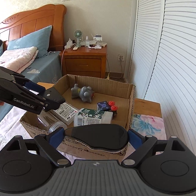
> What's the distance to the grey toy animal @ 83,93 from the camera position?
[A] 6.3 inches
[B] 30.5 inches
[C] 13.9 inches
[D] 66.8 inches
[C]
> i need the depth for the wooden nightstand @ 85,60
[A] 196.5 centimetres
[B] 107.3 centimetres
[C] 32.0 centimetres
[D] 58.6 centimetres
[B]
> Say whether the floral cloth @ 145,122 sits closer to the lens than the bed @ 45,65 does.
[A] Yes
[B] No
[A]
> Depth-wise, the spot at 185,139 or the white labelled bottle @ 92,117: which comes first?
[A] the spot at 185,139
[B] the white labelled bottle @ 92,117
[B]
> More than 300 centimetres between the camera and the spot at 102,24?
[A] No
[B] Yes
[A]
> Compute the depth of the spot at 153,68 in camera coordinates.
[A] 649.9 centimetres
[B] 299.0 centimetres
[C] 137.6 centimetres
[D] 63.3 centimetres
[D]
